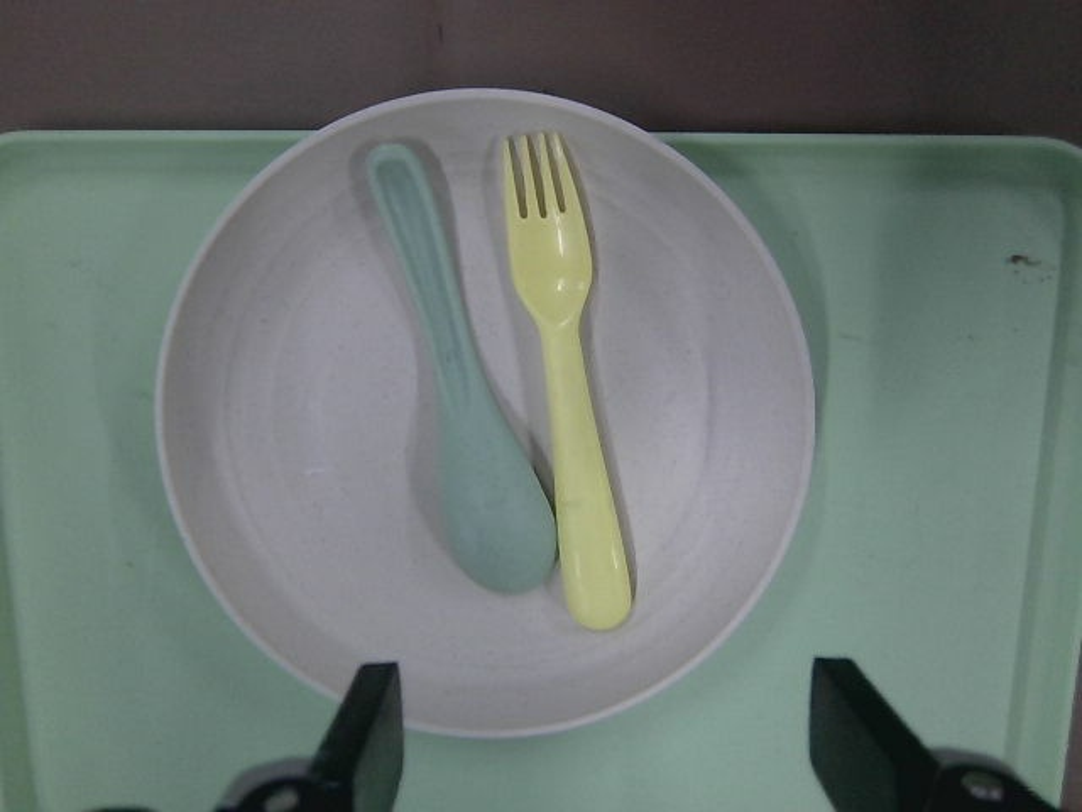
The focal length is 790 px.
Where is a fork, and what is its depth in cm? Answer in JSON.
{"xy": [550, 254], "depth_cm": 24.0}
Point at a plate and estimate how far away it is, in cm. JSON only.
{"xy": [298, 398], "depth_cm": 25.6}
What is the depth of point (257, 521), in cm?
25.9
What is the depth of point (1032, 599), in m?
0.276
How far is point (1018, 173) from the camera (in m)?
0.252
